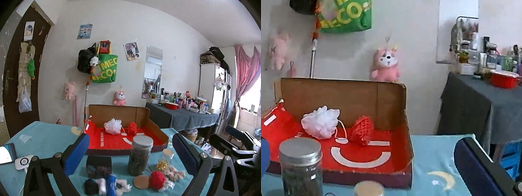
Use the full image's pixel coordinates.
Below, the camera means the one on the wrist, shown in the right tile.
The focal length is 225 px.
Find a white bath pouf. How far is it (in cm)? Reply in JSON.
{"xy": [321, 122], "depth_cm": 53.9}
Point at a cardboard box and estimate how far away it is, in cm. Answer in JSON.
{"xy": [399, 104], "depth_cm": 59.6}
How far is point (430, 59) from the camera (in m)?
1.439
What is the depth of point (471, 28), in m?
1.365
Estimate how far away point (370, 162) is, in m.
0.456
